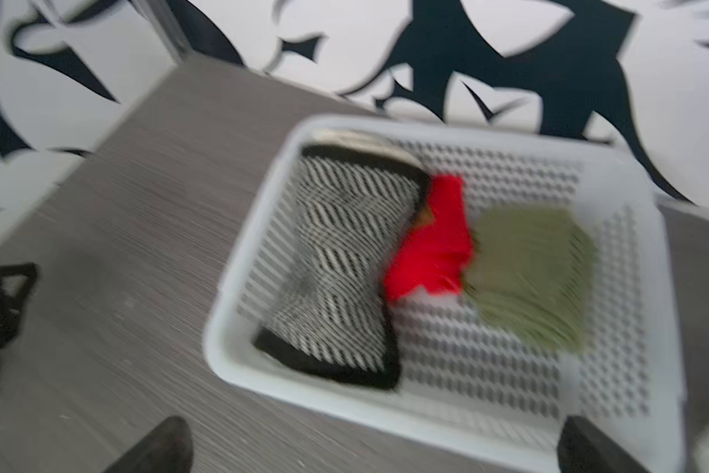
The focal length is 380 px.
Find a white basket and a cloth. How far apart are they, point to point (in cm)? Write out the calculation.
White basket: at (484, 399), depth ≈ 35.5 cm
Cloth: at (529, 272), depth ≈ 33.8 cm
Gap across the image ≈ 11.9 cm
Depth gap = 35.5 − 33.8 = 1.7 cm
Straight-line distance = √(gap across the image² + depth gap²) = √(11.9² + 1.7²) = 12.0 cm
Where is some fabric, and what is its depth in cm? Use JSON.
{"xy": [329, 333], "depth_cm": 31.6}
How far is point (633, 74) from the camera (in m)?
0.391
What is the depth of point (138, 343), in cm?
43.6
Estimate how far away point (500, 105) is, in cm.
49.3
